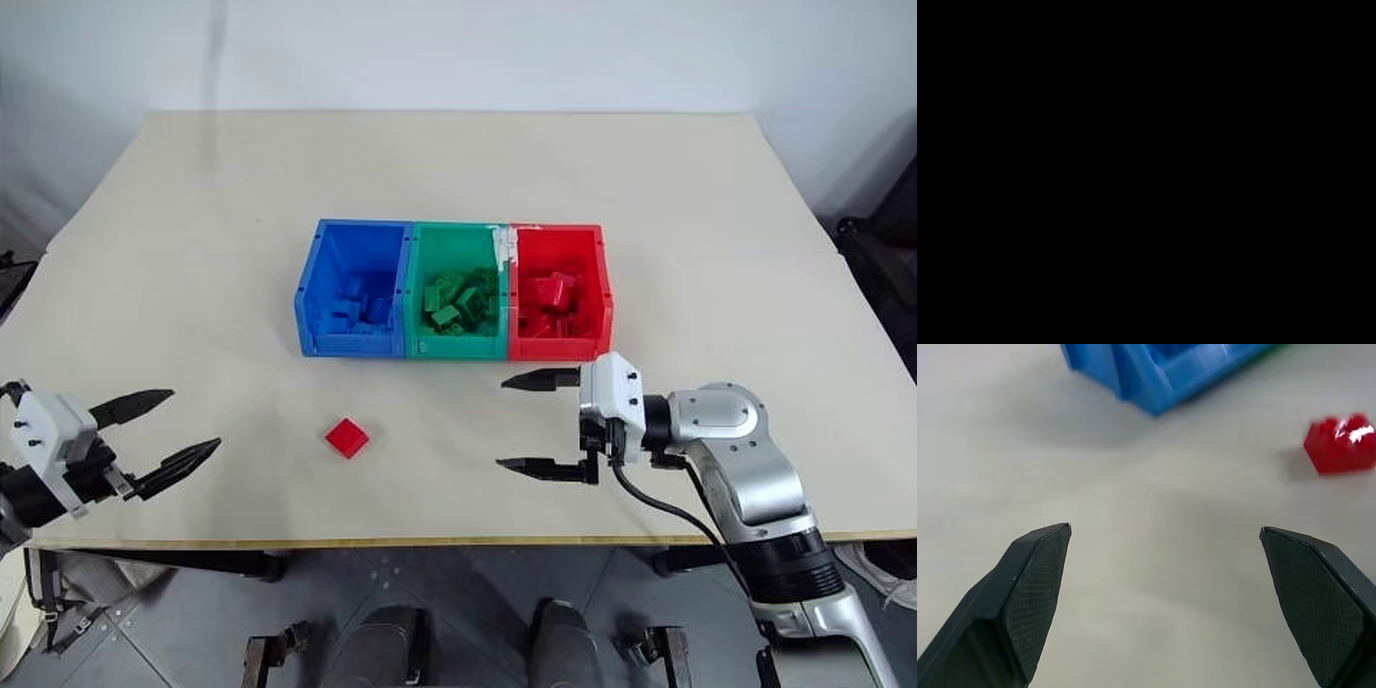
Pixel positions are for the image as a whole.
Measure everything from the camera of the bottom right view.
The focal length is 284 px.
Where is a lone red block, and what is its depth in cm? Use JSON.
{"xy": [1341, 443], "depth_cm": 16.5}
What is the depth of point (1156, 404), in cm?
21.8
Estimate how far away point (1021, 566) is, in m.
0.066
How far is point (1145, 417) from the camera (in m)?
0.242
